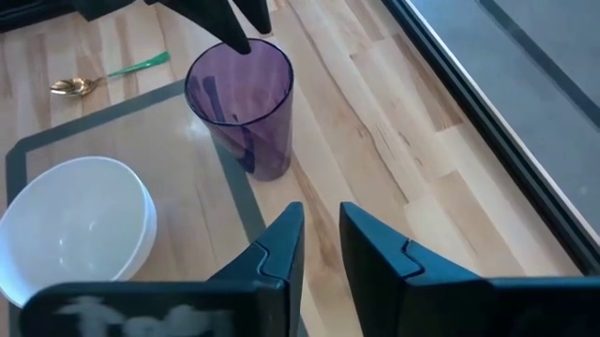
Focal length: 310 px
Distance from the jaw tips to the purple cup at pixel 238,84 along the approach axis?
About 0.199m.
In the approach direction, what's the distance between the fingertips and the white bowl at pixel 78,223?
About 0.202m.
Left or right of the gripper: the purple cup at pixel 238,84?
Left.
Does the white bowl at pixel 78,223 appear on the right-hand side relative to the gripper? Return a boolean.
False
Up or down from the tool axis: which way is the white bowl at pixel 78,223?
Down.
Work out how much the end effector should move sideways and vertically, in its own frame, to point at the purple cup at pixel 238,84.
Left: 0.067m, then up: 0.027m.
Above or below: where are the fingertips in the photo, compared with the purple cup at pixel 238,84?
Below.
